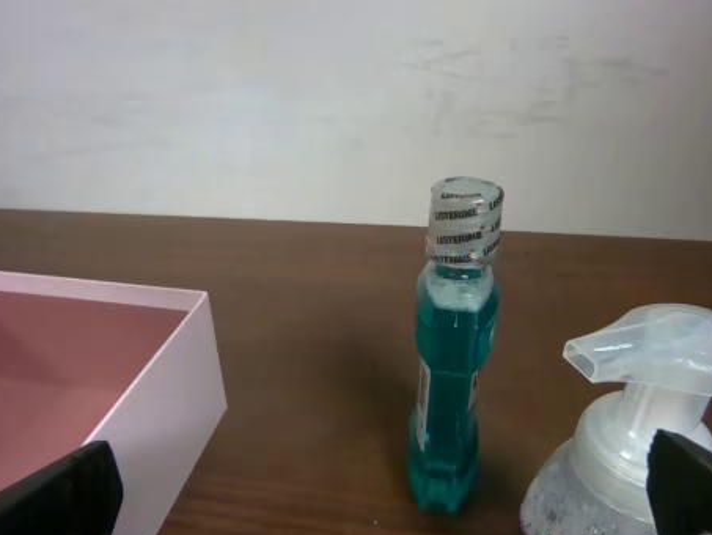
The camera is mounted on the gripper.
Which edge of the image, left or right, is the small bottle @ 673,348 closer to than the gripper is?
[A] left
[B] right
[B]
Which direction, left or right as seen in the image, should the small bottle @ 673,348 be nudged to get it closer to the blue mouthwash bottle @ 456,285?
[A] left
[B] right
[A]
